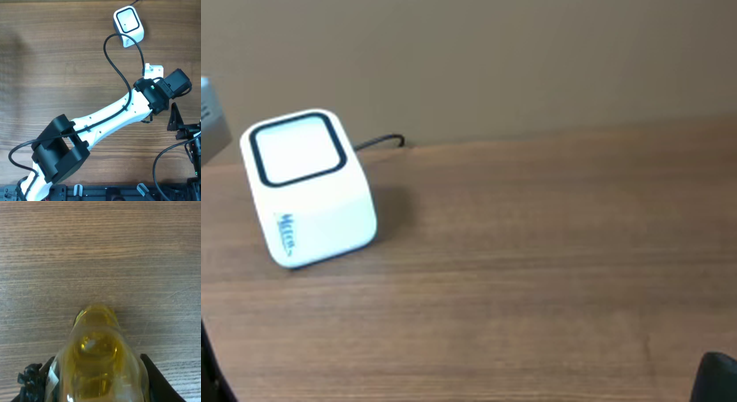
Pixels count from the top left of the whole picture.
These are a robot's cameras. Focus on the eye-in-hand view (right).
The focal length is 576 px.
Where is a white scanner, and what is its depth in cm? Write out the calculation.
Location: (308, 188)
Endpoints: (255, 202), (363, 168)
Span in pixels = √((363 − 255)² + (202 − 168)²) = 113 px
True span ≈ 9.0 cm
Depth = focal length × true span / span in pixels = 576 × 9.0 / 113 = 45.9 cm
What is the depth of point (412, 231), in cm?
48.3
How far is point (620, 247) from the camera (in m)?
0.417
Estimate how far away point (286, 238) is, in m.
0.448
